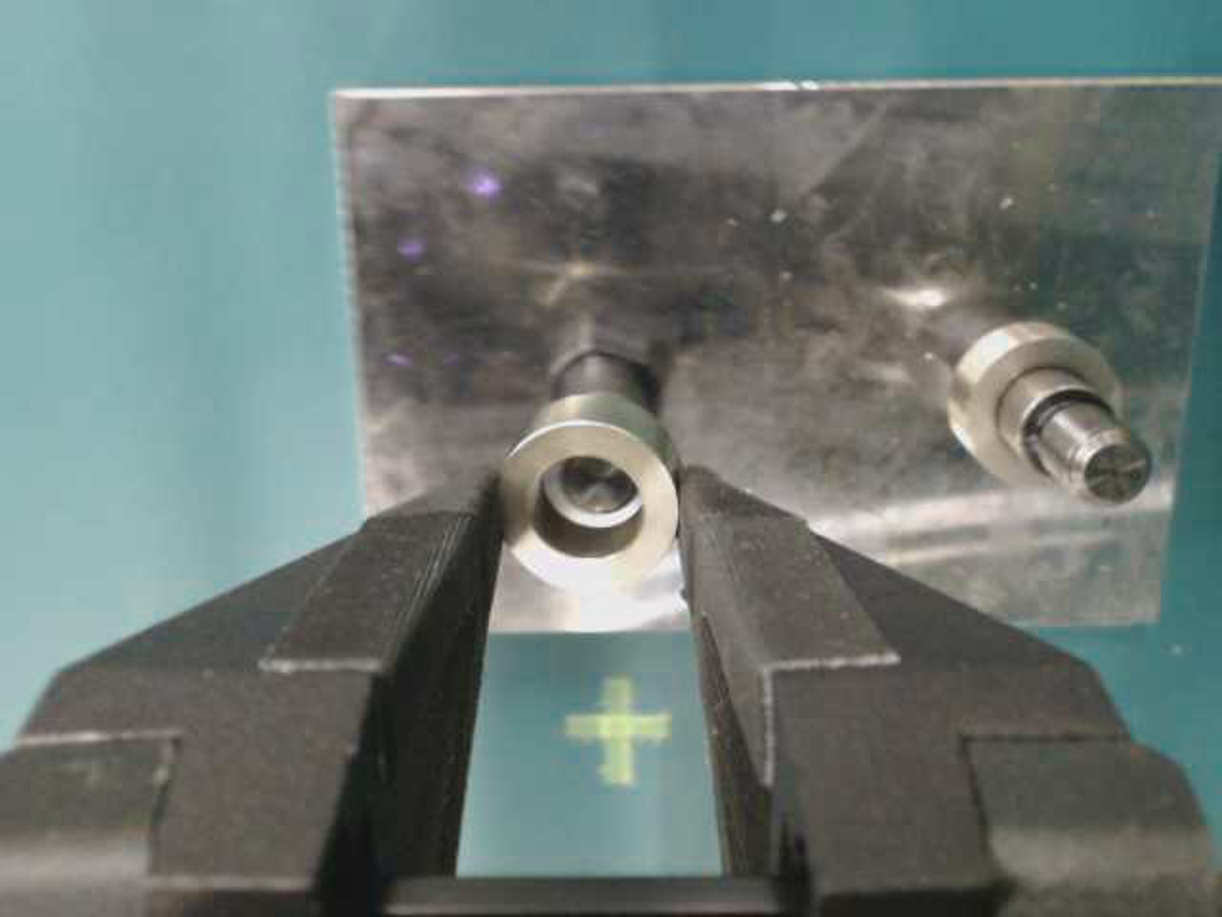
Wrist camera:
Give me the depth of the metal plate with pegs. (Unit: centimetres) 21.1 cm.
